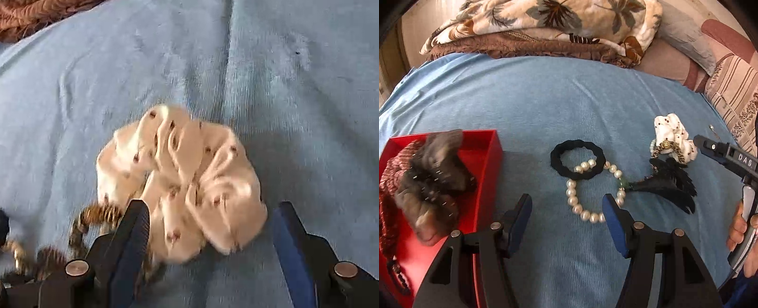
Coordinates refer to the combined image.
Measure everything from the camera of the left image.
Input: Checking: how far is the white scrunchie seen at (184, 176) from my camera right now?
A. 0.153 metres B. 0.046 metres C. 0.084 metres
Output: A
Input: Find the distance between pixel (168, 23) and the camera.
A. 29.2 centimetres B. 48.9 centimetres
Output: A
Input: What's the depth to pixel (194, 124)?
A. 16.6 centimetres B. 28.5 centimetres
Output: A
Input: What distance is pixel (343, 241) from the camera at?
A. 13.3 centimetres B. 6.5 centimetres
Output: A
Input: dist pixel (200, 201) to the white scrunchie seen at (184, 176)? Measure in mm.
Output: 15 millimetres.
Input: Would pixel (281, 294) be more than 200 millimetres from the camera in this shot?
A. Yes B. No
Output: B
